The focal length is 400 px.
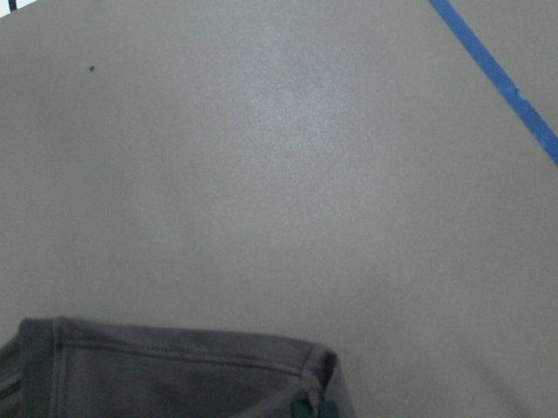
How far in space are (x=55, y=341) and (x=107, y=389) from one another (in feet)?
0.13

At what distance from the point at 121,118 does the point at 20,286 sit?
0.11 meters

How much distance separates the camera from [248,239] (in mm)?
221

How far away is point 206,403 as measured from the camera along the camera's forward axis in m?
0.20

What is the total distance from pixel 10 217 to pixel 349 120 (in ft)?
0.69

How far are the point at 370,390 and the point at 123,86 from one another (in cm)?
23.0

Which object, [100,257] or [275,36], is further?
[275,36]

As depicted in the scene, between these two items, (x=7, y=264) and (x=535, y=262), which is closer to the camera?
(x=535, y=262)

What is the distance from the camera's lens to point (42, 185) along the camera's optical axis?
0.24 meters

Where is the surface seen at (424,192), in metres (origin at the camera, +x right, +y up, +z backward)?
(0.078, 0.008, -0.218)

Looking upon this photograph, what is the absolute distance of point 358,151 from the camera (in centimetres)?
23.0

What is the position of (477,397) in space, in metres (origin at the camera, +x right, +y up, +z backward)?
(0.091, -0.088, -0.186)

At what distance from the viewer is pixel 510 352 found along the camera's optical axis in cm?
19.1

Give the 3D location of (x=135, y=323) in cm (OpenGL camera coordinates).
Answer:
(-7.6, -6.1, -21.3)

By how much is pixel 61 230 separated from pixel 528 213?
25.8cm

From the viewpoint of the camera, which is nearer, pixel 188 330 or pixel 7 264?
pixel 188 330

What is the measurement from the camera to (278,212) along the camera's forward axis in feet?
0.73

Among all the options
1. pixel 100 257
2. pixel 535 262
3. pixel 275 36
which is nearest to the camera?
pixel 535 262

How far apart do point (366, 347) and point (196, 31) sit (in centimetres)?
22.1

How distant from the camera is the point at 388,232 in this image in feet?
0.70

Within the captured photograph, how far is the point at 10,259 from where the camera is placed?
0.23m

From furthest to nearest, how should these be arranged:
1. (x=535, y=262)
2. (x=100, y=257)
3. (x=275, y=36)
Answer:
(x=275, y=36), (x=100, y=257), (x=535, y=262)

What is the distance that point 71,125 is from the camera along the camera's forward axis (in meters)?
0.26
